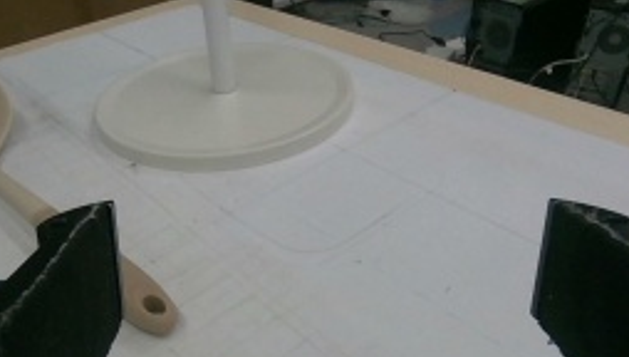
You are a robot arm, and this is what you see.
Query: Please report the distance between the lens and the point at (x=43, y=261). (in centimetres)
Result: around 7.2 cm
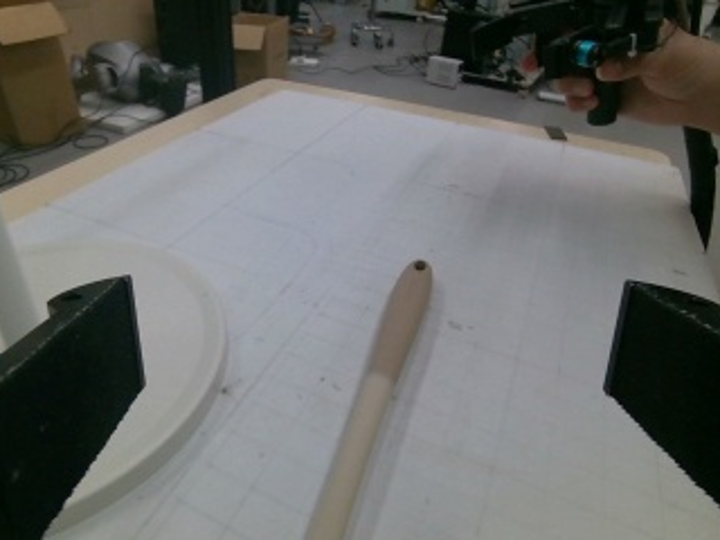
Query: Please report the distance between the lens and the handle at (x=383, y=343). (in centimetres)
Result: around 27.9 cm
